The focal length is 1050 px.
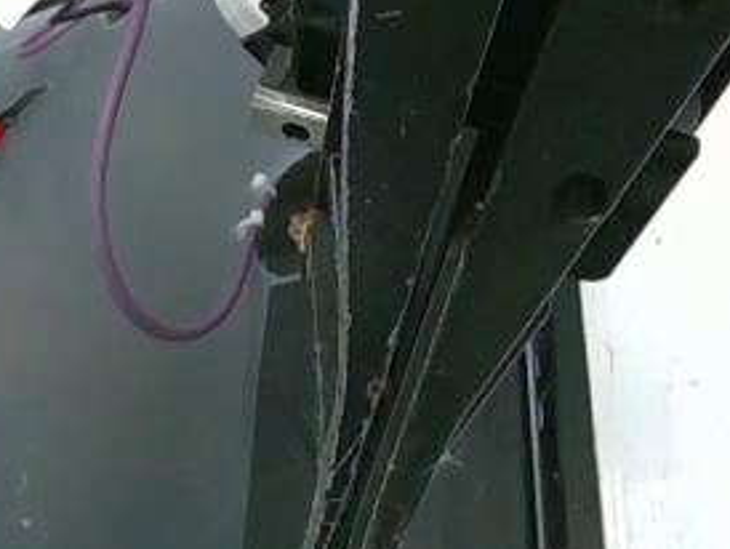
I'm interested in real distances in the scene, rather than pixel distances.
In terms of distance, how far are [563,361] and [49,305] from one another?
0.32 meters

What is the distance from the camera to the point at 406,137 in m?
0.14

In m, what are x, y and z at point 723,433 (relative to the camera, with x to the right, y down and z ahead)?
(0.135, 0.060, 0.406)

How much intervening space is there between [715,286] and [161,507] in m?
0.27

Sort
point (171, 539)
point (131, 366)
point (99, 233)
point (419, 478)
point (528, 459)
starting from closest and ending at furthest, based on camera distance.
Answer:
1. point (419, 478)
2. point (528, 459)
3. point (171, 539)
4. point (131, 366)
5. point (99, 233)

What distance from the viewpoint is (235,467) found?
48.8 centimetres

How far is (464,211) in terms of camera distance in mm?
149

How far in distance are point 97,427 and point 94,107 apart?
0.26m

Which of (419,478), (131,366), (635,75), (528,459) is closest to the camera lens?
(635,75)

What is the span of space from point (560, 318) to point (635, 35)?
1.109 ft

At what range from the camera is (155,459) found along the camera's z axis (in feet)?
1.68

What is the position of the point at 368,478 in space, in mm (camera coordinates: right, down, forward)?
(0, 31, 159)

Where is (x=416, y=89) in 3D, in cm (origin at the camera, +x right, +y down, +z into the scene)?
(0.7, -2.4, 13.8)

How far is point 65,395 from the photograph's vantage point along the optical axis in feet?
1.86

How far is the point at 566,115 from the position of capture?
138 millimetres

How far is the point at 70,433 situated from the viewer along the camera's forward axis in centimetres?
54.9

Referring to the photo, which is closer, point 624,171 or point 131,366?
point 624,171

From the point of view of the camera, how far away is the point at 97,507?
0.51 metres

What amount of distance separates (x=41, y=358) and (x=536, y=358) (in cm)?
29.4

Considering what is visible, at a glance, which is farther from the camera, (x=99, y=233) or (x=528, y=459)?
(x=99, y=233)

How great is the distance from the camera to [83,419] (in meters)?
0.55

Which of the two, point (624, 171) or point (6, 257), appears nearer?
point (624, 171)

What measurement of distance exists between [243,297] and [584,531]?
22.1 cm
